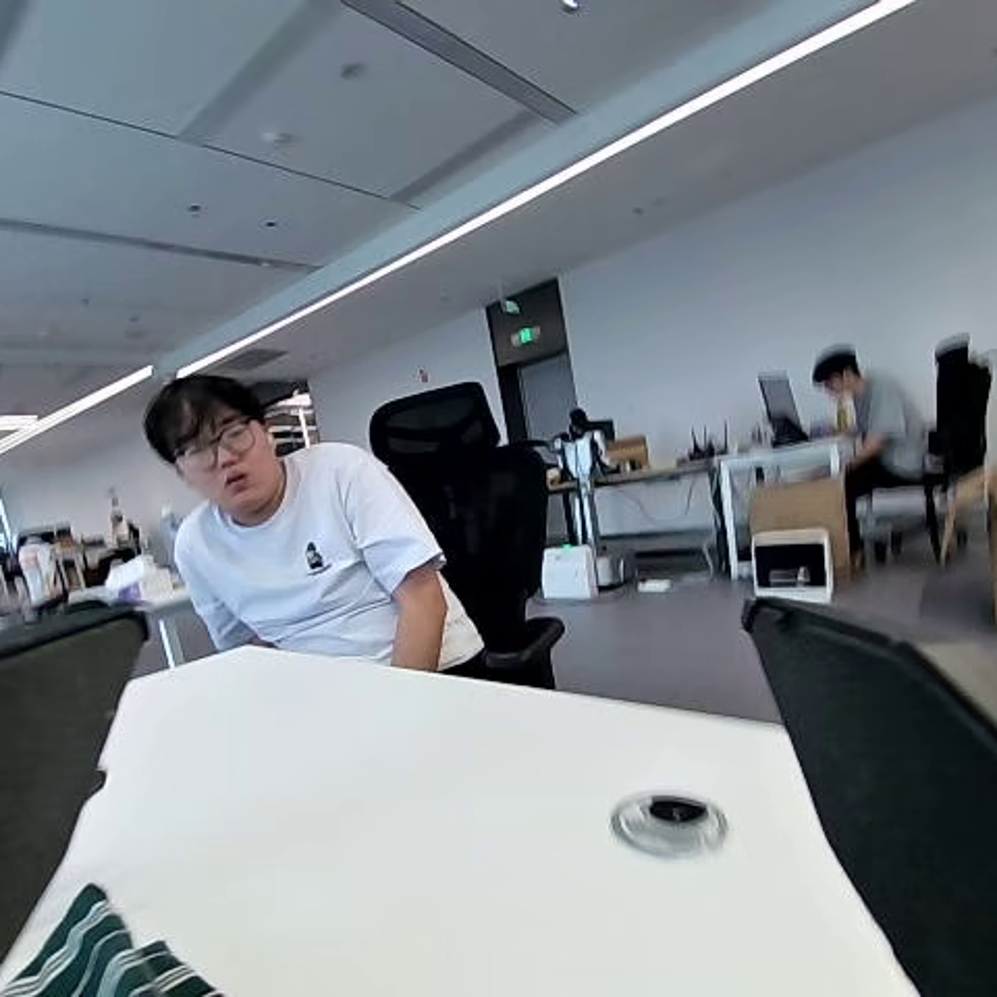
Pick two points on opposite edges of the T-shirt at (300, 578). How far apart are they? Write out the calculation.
Real size ≈ 44.0 cm
Edges: (210, 631), (417, 512)
Size in pixels = sqrt((417 - 210)^2 + (631 - 512)^2) = 239 px
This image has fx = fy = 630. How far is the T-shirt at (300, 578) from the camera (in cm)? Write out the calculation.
Distance = focal length * real size / size in pixels = 630 * 44.0 / 239 = 116.0 cm
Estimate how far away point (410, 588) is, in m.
1.04
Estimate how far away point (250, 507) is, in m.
1.04
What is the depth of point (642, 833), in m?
0.33
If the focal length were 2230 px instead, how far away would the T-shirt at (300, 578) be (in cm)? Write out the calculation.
Distance = focal length * real size / size in pixels = 2230 * 44.0 / 239 = 410.5 cm
